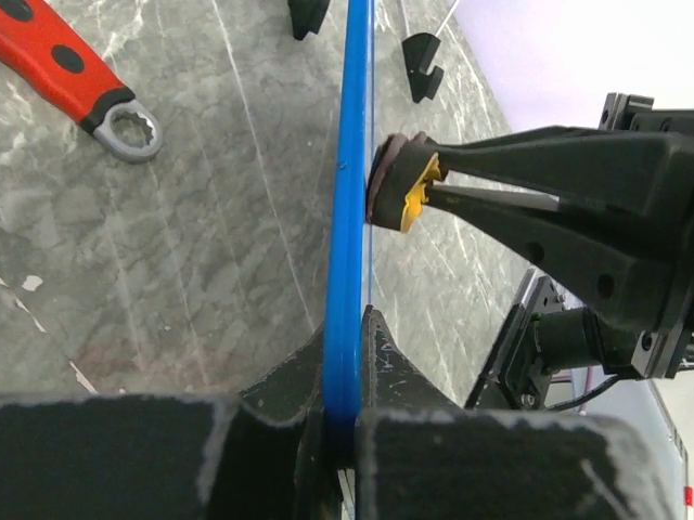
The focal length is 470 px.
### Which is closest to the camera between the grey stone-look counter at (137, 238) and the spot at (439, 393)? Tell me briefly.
The spot at (439, 393), by the look of it.

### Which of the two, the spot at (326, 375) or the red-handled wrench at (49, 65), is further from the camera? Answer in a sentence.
The red-handled wrench at (49, 65) is deeper.

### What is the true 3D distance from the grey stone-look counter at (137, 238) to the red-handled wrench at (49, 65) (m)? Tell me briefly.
Approximately 0.087 meters.

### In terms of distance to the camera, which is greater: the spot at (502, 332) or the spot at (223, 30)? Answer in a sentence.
The farther one is the spot at (502, 332).

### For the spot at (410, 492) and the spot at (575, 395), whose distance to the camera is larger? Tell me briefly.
The spot at (575, 395), I'd say.

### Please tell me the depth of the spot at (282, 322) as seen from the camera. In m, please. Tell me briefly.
Estimated at 0.290 meters.

